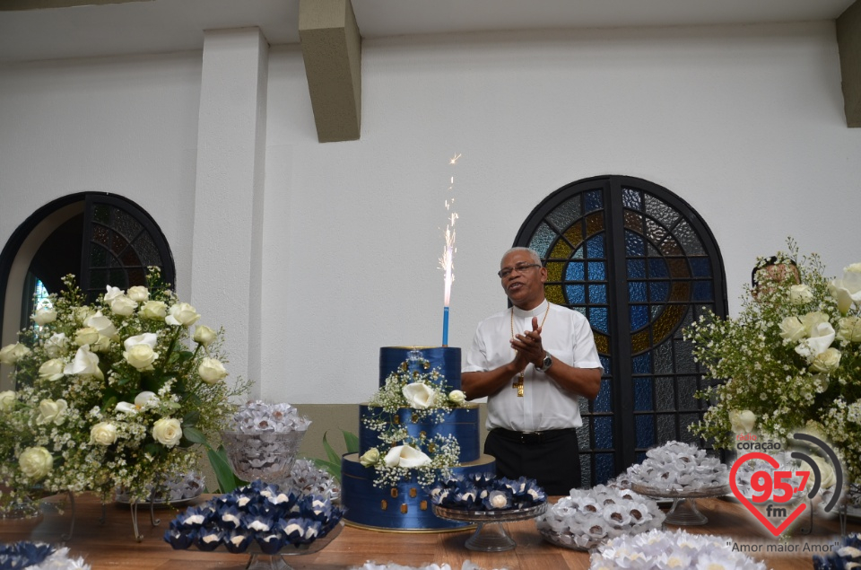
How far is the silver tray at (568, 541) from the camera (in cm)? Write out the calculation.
Opposite edges: (538, 531), (603, 541)
True size ~ 15.6 cm
Size in pixels = sqrt((603 - 538)**2 + (541 - 531)**2) = 66 px
Focal length ~ 650 px
Depth = focal length * true size / size in pixels = 650 * 15.6 / 66 = 153.6 cm
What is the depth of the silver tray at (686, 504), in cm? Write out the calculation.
Opposite edges: (631, 488), (730, 490)
True size ~ 26.5 cm
Size in pixels = sqrt((730 - 631)**2 + (490 - 488)**2) = 99 px
Depth = focal length * true size / size in pixels = 650 * 26.5 / 99 = 174.0 cm
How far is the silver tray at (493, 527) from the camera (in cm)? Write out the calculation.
Opposite edges: (433, 511), (546, 508)
True size ~ 26.5 cm
Size in pixels = sqrt((546 - 433)**2 + (511 - 508)**2) = 113 px
Depth = focal length * true size / size in pixels = 650 * 26.5 / 113 = 152.4 cm
